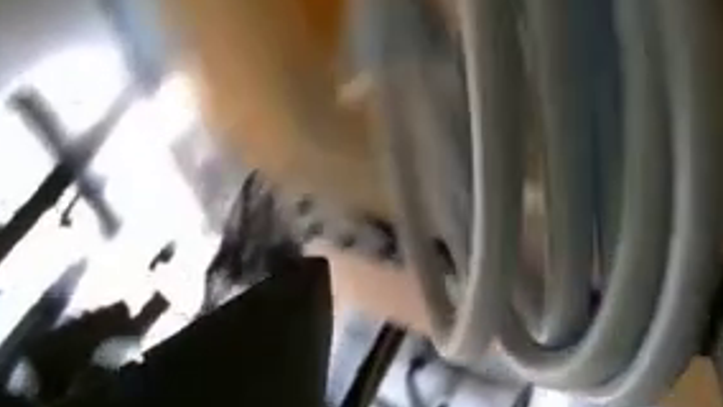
Does the camera see point column 337, row 209 at a greater distance than point column 561, row 31? Write 1 for yes and 0 for no.
1
Say whether point column 250, row 123 is located less than 200 mm from the camera that shot this. Write 1 for yes and 0 for no.
0
Which has more distance from the camera: point column 324, row 62 or point column 154, row 166?
Point column 154, row 166 is the more distant one.
Distance of point column 8, row 179 from the lens in millimetres?
Its depth is about 3383 mm.
For this image, determine the depth of point column 47, row 207. [millimetres]
Estimated at 3049 mm.
How far would I have to move to get from point column 324, row 62 to point column 8, row 179 in a straight line in millimetres?
Just about 3418 mm.
Point column 250, row 123 to point column 47, row 207, how far in millimetres?
It's about 2967 mm.
Estimate the true distance between point column 154, row 166 and point column 337, row 209. [millimetres]
Roughly 2482 mm in a straight line.
